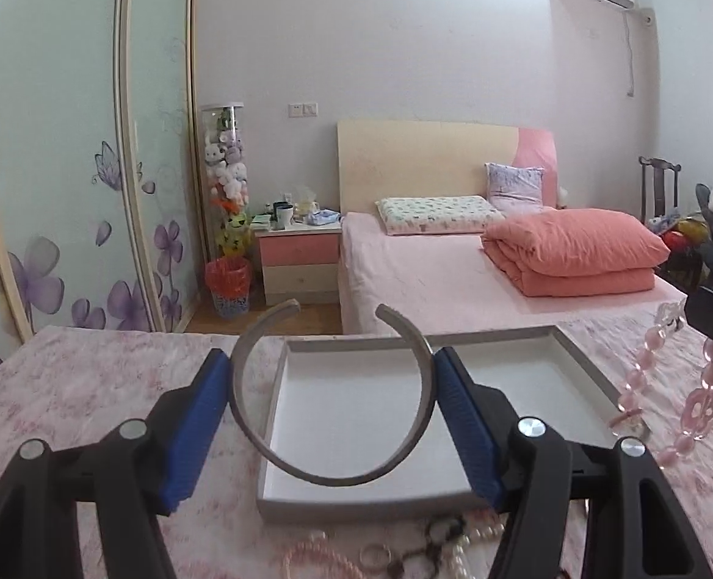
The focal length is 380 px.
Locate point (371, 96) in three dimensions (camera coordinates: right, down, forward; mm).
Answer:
(104, -1169, 2072)

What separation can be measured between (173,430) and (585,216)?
63.31 inches

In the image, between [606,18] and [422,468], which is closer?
[422,468]

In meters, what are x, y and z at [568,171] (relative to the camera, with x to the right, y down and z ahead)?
(1.581, -0.836, 2.350)

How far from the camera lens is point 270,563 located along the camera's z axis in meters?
0.20

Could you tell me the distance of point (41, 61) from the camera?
26.03 inches

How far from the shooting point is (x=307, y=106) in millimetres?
2065

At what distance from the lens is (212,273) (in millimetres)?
1956

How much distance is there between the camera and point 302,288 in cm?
212.7

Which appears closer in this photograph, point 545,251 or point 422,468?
point 422,468

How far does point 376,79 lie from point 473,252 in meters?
1.24

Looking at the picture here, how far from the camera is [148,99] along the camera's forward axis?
1406mm

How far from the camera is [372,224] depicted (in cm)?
203.9

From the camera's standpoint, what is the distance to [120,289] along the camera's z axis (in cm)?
129.9

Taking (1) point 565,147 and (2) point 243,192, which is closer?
(2) point 243,192

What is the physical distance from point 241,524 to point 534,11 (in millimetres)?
2975

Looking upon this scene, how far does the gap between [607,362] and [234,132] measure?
2070 millimetres
